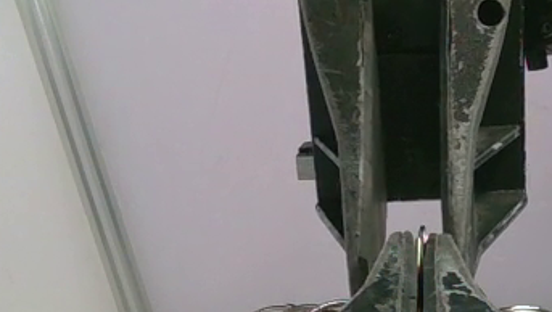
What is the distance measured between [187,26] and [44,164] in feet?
0.830

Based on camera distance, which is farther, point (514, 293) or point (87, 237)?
point (87, 237)

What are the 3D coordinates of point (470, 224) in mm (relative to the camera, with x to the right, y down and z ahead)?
(47, 17, 164)

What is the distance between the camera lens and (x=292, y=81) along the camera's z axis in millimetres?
866

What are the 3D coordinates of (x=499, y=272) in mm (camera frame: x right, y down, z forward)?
(269, 142, 806)

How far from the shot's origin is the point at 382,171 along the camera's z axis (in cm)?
19.3

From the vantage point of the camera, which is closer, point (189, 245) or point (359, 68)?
point (359, 68)

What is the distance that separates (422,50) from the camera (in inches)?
8.40

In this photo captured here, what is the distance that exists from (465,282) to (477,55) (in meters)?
0.090

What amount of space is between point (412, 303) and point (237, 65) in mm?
802

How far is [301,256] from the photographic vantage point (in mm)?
919

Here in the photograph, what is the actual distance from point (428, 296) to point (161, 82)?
86.0 cm

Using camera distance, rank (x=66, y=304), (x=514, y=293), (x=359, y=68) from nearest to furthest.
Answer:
(x=359, y=68), (x=514, y=293), (x=66, y=304)

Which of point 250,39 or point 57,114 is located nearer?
point 250,39

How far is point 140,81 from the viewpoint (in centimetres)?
95.5

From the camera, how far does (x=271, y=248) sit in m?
0.934

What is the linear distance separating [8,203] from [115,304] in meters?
0.215

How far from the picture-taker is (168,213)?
98.8cm

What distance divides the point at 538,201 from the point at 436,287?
714 millimetres

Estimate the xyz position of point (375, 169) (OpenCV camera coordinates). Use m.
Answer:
(0.026, 0.004, 0.183)

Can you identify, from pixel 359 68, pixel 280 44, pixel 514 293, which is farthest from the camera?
pixel 280 44

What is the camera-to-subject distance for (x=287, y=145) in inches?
35.03

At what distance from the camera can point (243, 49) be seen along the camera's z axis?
0.884m
